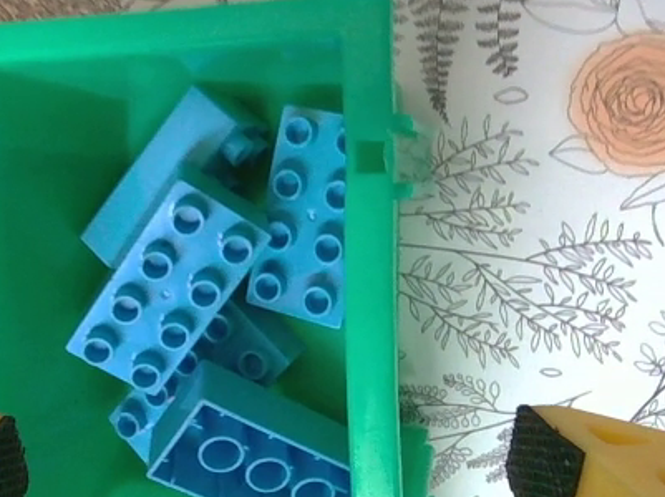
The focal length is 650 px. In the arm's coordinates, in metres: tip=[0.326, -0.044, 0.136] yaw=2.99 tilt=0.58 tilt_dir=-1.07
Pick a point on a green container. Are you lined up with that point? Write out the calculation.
Green container: at (377, 294)
Going straight down, the gripper lands at: (344, 363)
Error right in the image ≈ 0.008 m
Error up in the image ≈ 0.015 m
Image right, in the arm's axes = (cos(yaw), sin(yaw)) = (cos(2.99), sin(2.99)) = (-0.989, 0.151)
Image up, in the arm's axes = (-sin(yaw), cos(yaw)) = (-0.151, -0.989)
Move = error right × image right + error up × image up = 0.008 × (-0.989, 0.151) + 0.015 × (-0.151, -0.989) = (-0.010, -0.014) m
New position = tip + move = (0.326, -0.044) + (-0.010, -0.014) = (0.316, -0.058) m
Distance to move = √((-0.010)² + (-0.014)²) = 0.017 m
Lined up (within 0.02 m)? 0.017 < 0.02, so yes
